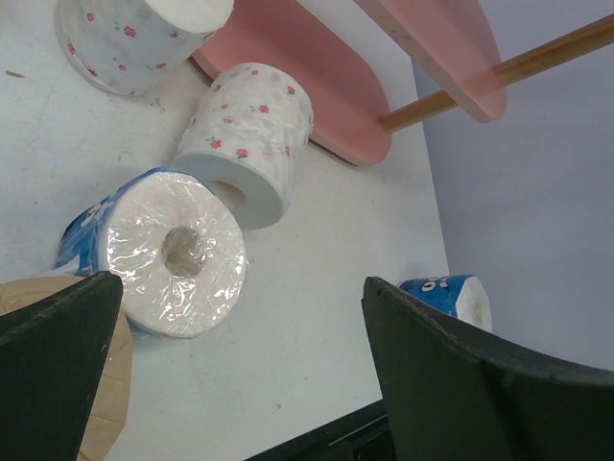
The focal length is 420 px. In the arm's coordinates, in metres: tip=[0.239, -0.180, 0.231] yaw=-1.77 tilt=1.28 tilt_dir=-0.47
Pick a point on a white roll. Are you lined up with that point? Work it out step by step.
White roll: pixel (158, 235)
Spot straight below the gripper: (48, 319)
Offset right in the picture ≈ 0.028 m
Offset up in the picture ≈ 0.048 m
Picture right, in the arm's axes = (cos(yaw), sin(yaw)) = (cos(-1.77), sin(-1.77)) = (-0.198, -0.980)
Picture up, in the arm's axes = (-sin(yaw), cos(yaw)) = (0.980, -0.198)
Move = offset right * picture right + offset up * picture up = 0.028 * (-0.198, -0.980) + 0.048 * (0.980, -0.198) = (0.041, -0.037) m
Target = tip + move = (0.239, -0.180) + (0.041, -0.037) = (0.280, -0.217) m
Distance to move = sqrt(0.041^2 + (-0.037)^2) = 0.055 m
Lined up (within 0.02 m)? 0.055 >= 0.02, so no
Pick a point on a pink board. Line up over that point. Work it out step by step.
Pink board: pixel (271, 34)
Spot straight below the gripper: (48, 319)
Offset right in the picture ≈ 0.191 m
Offset up in the picture ≈ 0.353 m
Picture right, in the arm's axes = (cos(yaw), sin(yaw)) = (cos(-1.77), sin(-1.77)) = (-0.198, -0.980)
Picture up, in the arm's axes = (-sin(yaw), cos(yaw)) = (0.980, -0.198)
Move = offset right * picture right + offset up * picture up = 0.191 * (-0.198, -0.980) + 0.353 * (0.980, -0.198) = (0.308, -0.257) m
Target = tip + move = (0.239, -0.180) + (0.308, -0.257) = (0.547, -0.437) m
Distance to move = sqrt(0.308^2 + (-0.257)^2) = 0.401 m
Lined up before the move (within 0.02 m)? 0.401 >= 0.02, so no
